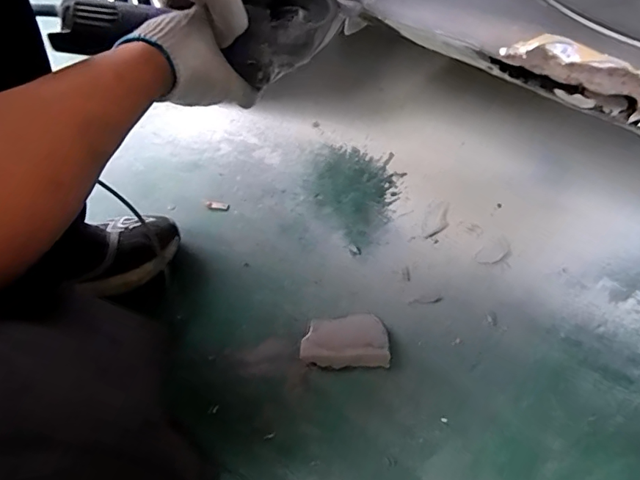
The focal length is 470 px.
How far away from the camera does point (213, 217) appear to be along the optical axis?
0.690m

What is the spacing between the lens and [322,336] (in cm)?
55.7

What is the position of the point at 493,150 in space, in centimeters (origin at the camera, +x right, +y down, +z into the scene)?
(27.4, -14.2, 73.5)

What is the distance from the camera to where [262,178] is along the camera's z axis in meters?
0.733

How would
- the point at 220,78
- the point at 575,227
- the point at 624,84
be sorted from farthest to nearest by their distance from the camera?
the point at 575,227 > the point at 220,78 > the point at 624,84

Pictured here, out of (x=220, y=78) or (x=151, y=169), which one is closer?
(x=220, y=78)

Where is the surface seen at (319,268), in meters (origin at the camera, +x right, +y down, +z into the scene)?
(0.000, 0.039, 0.624)

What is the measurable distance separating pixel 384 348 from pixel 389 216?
0.208 metres

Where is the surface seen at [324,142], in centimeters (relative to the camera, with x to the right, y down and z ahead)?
(0.8, -16.2, 77.9)

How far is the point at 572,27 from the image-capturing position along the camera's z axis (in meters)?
0.370

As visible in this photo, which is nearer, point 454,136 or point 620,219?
point 620,219

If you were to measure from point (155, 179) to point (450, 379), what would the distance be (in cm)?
52.7

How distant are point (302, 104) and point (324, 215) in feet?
0.876

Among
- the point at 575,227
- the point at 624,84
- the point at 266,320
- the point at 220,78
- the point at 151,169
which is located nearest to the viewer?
the point at 624,84

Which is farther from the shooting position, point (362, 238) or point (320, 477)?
point (362, 238)

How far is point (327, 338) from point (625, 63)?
39.1 cm

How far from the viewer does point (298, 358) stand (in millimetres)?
545

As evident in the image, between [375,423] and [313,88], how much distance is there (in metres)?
0.602

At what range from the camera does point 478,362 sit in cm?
52.9

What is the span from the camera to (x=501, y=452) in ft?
1.554

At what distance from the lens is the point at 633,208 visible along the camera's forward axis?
650mm

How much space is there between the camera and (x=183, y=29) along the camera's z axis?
1.414ft

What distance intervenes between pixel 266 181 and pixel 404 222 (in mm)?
224
